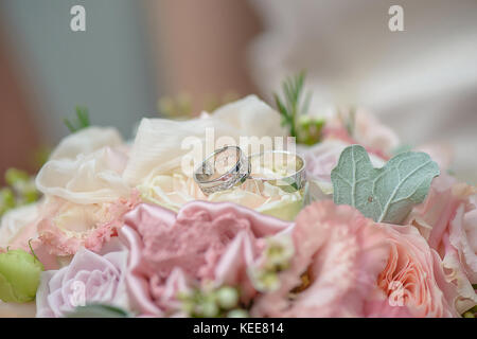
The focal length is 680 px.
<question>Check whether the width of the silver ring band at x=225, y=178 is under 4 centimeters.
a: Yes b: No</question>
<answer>a</answer>
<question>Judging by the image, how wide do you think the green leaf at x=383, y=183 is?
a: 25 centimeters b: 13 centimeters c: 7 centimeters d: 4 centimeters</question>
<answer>d</answer>
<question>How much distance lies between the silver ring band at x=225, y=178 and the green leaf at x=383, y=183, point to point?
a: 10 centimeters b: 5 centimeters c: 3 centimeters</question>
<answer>b</answer>
